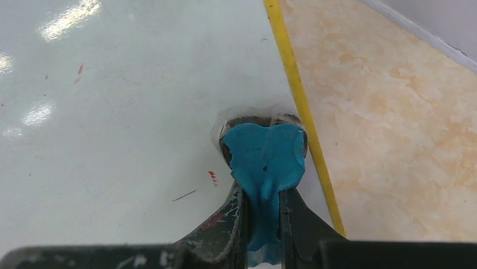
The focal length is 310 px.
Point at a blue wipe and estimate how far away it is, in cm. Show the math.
Position in the image: (266, 148)
Edge pixels: (262, 126), (268, 262)
Apparent size = √((268 − 262)² + (262 − 126)²) = 136 px
Physical size ≈ 5.2 cm
Distance from the camera = focal length × physical size ÷ apparent size = 310 × 5.2 ÷ 136 = 11.9 cm
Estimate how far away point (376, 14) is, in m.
0.404
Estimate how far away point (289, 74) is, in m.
0.134
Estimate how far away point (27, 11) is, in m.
0.102
